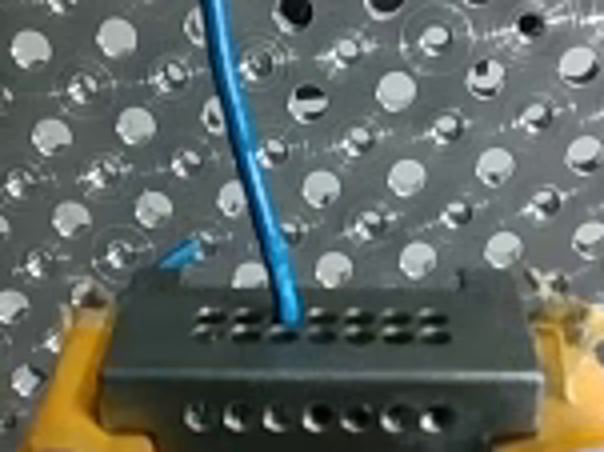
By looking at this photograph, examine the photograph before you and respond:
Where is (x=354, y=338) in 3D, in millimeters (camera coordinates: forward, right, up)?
(123, 5, -12)

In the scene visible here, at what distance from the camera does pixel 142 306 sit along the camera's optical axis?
0.422ft

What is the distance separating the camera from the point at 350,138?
274mm

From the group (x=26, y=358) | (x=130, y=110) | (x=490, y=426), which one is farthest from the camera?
(x=26, y=358)

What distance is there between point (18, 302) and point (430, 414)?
0.641 ft

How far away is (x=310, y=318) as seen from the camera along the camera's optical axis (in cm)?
12.5

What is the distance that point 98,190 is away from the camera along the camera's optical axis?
28.3cm

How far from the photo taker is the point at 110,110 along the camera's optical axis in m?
0.28

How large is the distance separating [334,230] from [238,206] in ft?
0.08

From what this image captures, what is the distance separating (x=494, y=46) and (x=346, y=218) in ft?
0.17

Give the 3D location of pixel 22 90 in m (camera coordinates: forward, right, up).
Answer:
(0.277, -0.064, 0.031)

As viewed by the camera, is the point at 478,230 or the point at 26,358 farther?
the point at 26,358

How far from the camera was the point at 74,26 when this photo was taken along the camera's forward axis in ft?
0.89

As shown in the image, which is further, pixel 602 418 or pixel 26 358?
pixel 26 358

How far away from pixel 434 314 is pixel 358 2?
15.0cm

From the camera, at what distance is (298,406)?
0.12 metres

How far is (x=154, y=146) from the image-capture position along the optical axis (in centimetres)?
27.8

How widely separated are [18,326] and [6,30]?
7.2 centimetres

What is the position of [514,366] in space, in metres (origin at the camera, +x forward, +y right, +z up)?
(0.117, 0.021, -0.014)

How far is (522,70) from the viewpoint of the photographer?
265 millimetres

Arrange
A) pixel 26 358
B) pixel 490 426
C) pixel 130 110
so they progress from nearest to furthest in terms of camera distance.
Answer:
pixel 490 426 < pixel 130 110 < pixel 26 358

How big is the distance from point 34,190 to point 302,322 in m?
0.17
